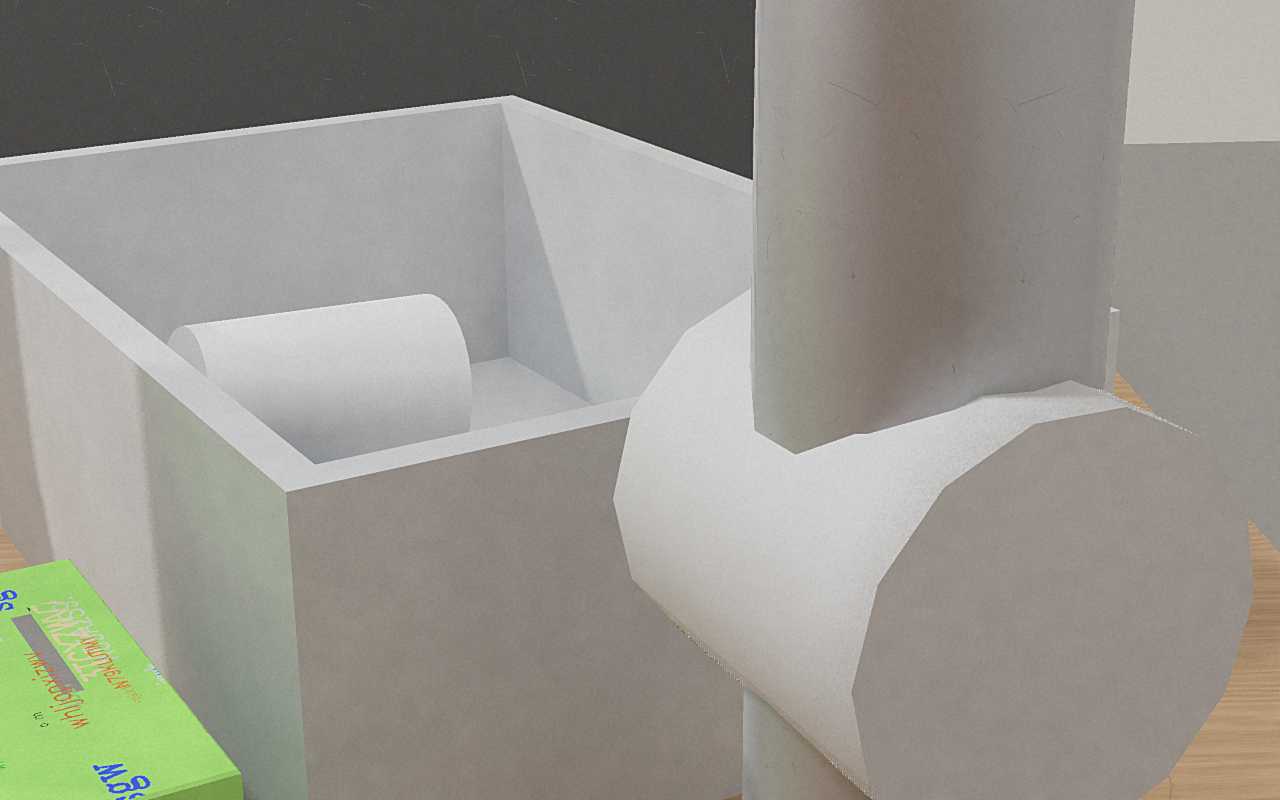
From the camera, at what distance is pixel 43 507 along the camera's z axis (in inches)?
26.79

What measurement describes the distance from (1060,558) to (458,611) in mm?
180

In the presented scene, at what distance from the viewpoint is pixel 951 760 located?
0.372 metres

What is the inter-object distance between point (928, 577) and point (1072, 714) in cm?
5.0

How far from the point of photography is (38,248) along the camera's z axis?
662 millimetres

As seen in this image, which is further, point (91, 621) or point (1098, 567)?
point (91, 621)

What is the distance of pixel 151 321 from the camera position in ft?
2.708

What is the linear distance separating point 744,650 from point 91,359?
0.271 m

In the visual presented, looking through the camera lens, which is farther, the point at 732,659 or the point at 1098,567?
the point at 732,659

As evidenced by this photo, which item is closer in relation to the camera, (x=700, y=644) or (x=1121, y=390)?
(x=700, y=644)

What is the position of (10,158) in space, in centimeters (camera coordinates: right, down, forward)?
(-24.6, -9.4, 78.6)

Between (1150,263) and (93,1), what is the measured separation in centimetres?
343.2

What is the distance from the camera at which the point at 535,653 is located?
0.515m

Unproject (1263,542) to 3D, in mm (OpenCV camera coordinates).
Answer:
(225, 51, 727)

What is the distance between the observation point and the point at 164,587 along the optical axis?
0.568 meters

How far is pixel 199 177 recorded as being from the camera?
2.685ft

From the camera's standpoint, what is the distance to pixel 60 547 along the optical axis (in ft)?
2.197
